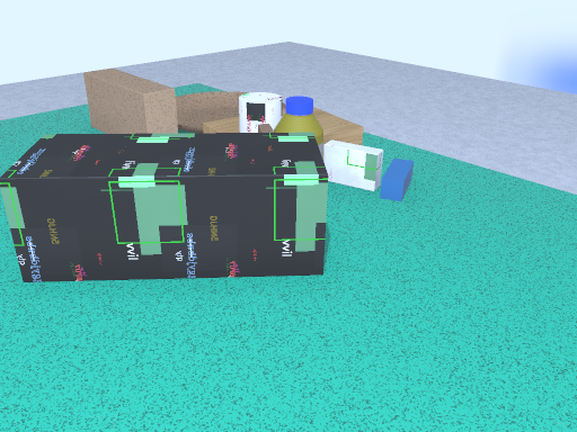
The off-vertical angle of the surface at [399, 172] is 89°.
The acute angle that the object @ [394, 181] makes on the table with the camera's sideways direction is 69°.
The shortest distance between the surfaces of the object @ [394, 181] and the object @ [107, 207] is 99mm.
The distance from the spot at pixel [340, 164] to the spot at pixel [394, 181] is 72mm.
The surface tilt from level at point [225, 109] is 2°.
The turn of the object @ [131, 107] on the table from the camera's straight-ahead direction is 45°.
